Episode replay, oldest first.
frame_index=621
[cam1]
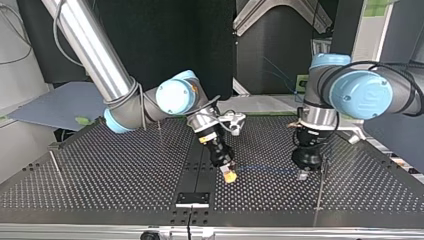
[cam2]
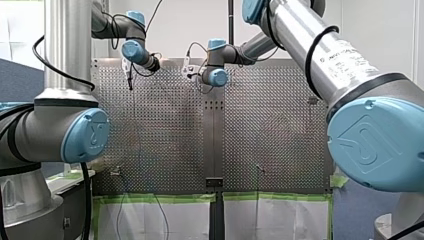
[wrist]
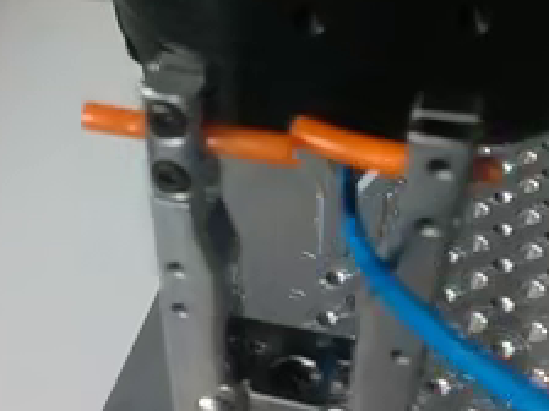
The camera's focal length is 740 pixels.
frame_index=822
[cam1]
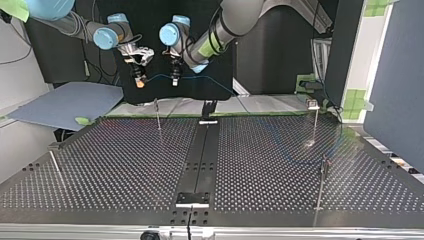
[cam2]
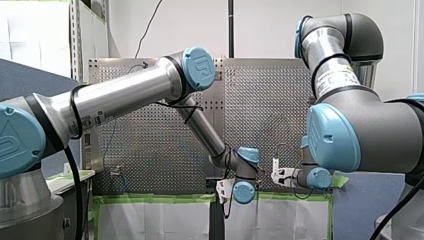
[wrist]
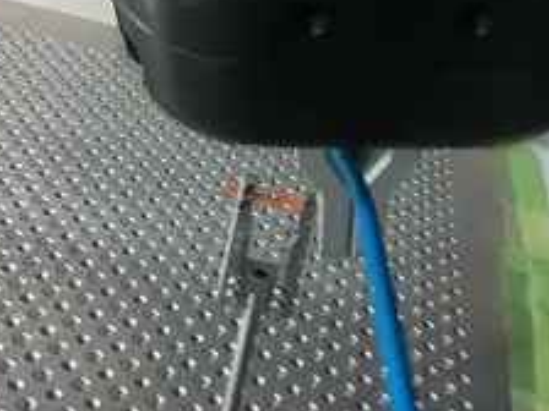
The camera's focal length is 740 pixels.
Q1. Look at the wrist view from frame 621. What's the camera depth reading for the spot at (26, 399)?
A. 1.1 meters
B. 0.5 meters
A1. A

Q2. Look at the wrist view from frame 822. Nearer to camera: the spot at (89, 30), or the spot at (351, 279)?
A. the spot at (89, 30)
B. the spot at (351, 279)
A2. B

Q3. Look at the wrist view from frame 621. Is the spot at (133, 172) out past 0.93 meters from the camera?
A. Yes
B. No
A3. A

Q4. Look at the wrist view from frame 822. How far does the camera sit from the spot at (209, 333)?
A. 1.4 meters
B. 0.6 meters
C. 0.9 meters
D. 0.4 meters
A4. D

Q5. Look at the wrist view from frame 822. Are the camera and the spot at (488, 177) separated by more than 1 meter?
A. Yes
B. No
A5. B

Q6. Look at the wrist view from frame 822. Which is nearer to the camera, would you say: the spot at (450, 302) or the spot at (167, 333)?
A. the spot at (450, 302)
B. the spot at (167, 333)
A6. B

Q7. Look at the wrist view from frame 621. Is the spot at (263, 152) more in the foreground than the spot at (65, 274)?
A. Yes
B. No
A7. A

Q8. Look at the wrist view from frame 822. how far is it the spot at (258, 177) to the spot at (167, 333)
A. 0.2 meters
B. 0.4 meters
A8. A

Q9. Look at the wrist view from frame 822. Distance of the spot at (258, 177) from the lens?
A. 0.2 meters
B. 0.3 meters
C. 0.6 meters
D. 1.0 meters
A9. C

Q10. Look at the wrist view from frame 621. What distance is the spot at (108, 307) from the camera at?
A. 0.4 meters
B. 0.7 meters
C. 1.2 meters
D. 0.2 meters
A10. C

